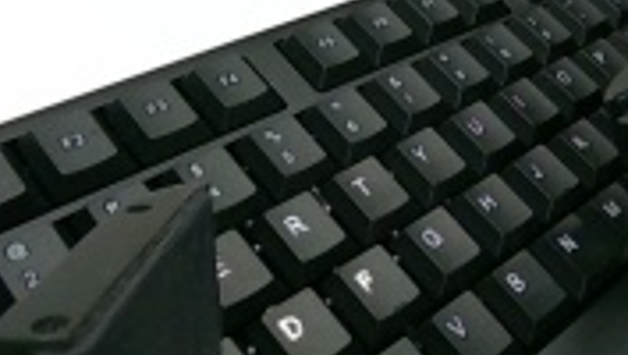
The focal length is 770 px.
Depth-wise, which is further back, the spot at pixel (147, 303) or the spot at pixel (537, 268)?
The spot at pixel (537, 268).
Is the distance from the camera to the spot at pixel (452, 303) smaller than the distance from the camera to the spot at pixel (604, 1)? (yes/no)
Yes.
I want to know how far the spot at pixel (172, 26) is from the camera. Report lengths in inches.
8.8 inches.
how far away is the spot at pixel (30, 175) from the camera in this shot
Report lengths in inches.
6.4 inches.
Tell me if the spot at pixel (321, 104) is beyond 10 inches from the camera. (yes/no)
No.
